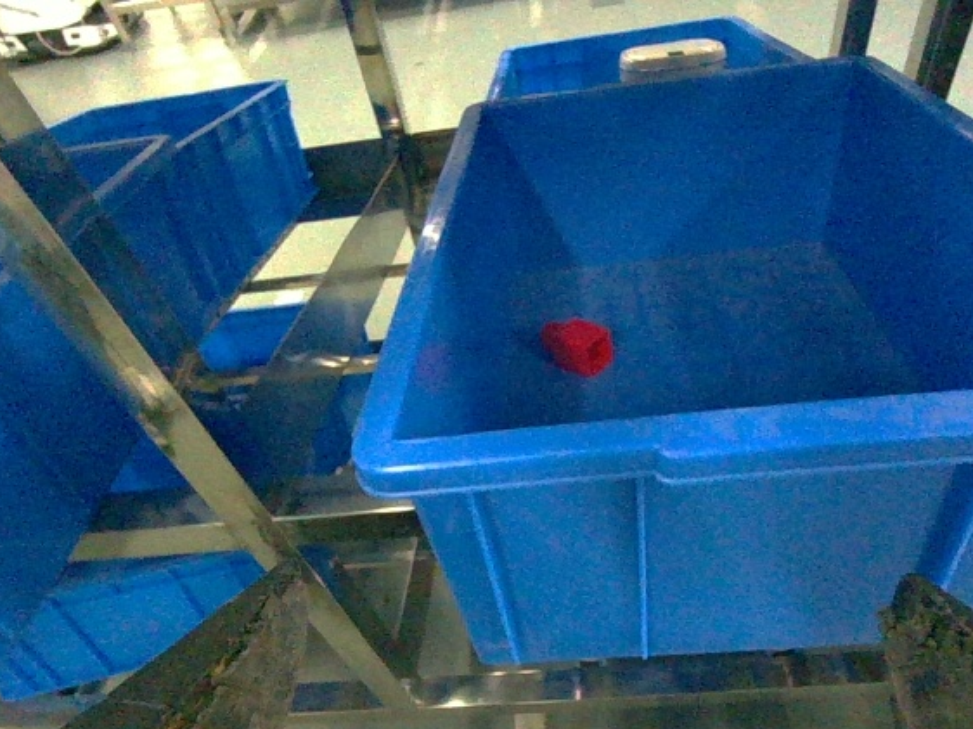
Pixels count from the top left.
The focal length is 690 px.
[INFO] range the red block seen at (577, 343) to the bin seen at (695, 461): 13.0 in
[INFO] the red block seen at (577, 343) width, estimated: 2.6 in
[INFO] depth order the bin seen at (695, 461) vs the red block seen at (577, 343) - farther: the red block
